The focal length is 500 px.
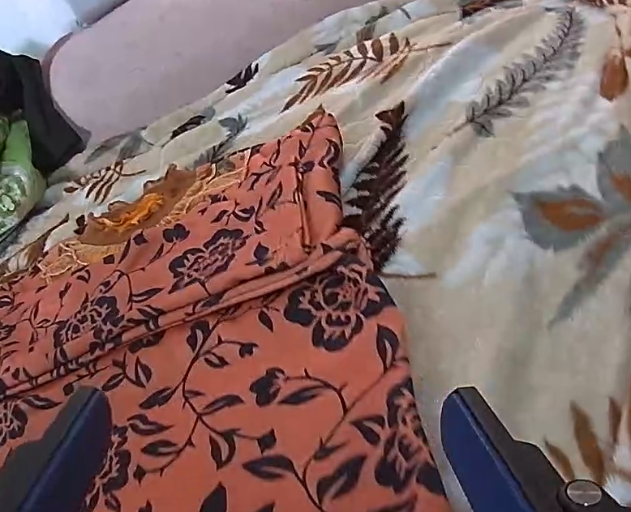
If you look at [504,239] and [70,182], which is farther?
[70,182]

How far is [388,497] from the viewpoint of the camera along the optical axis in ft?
0.699

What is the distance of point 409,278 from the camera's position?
312mm

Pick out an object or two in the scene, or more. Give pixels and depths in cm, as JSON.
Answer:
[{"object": "garment", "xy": [231, 412], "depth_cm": 28.8}]

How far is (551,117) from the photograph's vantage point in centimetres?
35.4

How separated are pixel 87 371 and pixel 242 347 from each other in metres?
0.145

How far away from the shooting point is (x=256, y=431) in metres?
0.273

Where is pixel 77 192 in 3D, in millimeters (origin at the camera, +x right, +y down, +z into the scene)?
(-345, -93, 666)

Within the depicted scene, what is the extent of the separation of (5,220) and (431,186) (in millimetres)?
603

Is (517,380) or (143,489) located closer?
(517,380)

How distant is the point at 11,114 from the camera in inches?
28.70

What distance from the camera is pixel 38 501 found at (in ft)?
0.224

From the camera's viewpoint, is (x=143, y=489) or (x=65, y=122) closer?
(x=143, y=489)

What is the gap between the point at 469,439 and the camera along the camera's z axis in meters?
0.098

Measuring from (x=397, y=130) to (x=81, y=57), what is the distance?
0.544 meters

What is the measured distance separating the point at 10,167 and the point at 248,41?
40.7cm

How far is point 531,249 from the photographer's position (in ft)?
0.920

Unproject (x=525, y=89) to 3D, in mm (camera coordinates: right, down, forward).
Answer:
(186, -144, 393)
